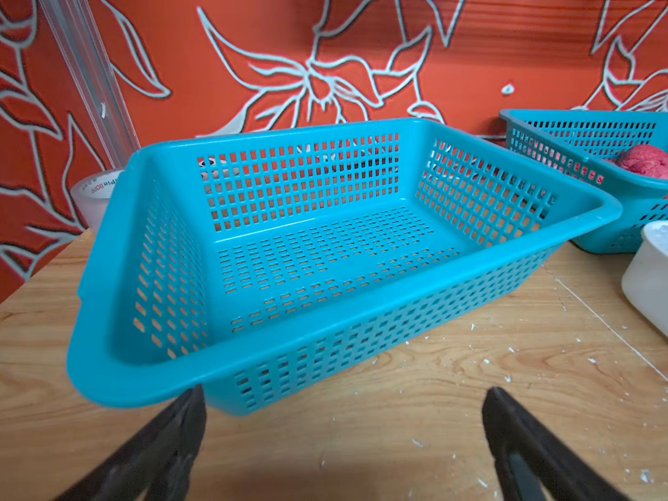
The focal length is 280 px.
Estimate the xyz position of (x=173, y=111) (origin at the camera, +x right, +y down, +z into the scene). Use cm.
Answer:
(-23.4, -19.1, 41.7)

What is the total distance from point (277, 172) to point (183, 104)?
8.55 inches

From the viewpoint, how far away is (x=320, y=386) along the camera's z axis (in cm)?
20.7

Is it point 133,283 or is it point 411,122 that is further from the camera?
point 411,122

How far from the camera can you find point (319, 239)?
333mm

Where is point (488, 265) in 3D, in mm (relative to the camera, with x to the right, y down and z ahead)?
(87, 8, 154)

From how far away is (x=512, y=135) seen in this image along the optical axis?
0.41m

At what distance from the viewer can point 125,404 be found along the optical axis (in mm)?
100

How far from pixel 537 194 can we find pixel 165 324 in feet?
1.03

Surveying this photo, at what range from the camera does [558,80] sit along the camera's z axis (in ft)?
1.41

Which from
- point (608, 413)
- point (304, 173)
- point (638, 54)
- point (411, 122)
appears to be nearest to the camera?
point (608, 413)

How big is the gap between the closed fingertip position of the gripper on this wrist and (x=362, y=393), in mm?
119

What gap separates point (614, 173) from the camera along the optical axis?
0.26 m

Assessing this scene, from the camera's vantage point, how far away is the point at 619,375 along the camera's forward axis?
21.3 cm

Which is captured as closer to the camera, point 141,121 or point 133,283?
point 133,283

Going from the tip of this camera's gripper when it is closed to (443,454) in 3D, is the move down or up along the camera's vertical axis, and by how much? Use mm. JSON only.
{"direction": "down", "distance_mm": 71}

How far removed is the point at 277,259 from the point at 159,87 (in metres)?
0.30

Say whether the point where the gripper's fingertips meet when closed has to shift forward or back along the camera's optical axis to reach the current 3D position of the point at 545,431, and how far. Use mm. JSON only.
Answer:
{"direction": "back", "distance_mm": 24}

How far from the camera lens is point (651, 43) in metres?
0.40

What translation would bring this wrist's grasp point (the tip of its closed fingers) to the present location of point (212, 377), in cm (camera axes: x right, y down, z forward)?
(-5.0, -0.3, 1.2)

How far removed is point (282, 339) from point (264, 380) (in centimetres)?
5.2

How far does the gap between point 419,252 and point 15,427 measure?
34.1 centimetres

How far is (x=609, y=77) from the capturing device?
42.9cm

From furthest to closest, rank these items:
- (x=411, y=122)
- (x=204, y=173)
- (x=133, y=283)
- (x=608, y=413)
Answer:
(x=411, y=122)
(x=204, y=173)
(x=608, y=413)
(x=133, y=283)

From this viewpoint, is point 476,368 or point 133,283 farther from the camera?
point 476,368

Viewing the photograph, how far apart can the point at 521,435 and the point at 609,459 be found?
0.17 metres

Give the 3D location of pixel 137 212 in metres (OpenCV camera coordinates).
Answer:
(-0.129, -0.024, 0.190)
